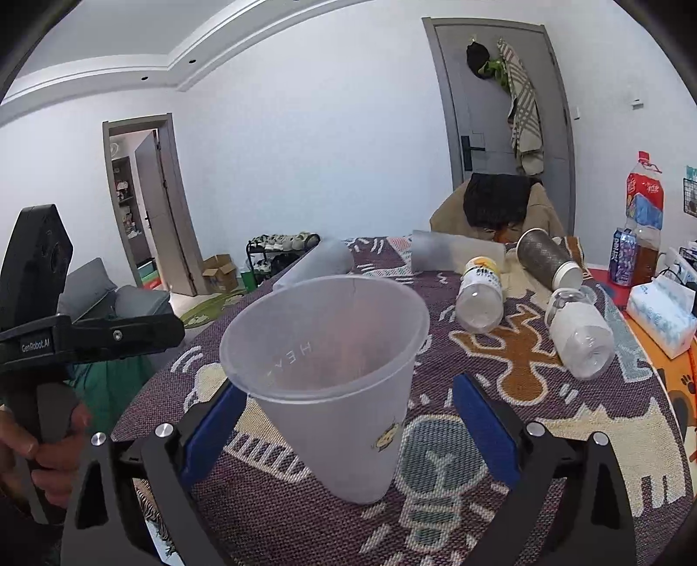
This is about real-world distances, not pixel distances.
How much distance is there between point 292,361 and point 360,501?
0.123 meters

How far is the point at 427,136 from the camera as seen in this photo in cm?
147.5

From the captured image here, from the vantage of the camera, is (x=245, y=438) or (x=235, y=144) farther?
(x=235, y=144)

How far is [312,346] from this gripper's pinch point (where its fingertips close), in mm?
28

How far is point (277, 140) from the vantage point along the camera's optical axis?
1.840 meters

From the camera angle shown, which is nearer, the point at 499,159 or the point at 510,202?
the point at 510,202

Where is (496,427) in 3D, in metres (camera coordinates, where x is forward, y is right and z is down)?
(0.073, 0.050, 0.044)

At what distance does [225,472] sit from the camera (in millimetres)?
190

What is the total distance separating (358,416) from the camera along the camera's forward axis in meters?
0.086

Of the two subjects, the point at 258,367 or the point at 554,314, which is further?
the point at 554,314

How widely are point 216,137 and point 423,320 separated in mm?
2745

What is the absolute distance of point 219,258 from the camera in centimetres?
266.7

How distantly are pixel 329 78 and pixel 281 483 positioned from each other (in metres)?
2.183

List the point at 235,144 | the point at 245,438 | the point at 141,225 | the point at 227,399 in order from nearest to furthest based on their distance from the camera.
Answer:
the point at 227,399 → the point at 245,438 → the point at 235,144 → the point at 141,225

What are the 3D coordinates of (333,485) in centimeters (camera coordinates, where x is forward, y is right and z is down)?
(13.9, -0.9, 11.8)

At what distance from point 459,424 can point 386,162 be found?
5.925 ft

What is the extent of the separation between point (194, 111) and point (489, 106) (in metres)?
2.661

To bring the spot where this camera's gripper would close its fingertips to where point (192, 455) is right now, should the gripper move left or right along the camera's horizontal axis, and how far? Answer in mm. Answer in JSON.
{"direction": "left", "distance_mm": 49}

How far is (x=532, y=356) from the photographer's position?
25.8cm

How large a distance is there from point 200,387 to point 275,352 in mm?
241

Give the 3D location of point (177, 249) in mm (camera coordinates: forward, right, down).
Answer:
(2546, -1922, -555)

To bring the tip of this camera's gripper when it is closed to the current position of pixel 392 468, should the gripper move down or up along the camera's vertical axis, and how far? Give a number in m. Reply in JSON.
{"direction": "down", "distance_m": 0.068}

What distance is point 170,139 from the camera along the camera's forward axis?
195.4 cm

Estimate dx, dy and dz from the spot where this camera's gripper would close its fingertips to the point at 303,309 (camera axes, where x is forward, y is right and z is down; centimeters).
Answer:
(1.5, -2.5, -3.1)

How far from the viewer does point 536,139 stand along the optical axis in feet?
3.528

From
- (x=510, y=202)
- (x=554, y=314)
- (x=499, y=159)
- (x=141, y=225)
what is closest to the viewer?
(x=554, y=314)

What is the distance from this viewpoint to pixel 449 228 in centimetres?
106.2
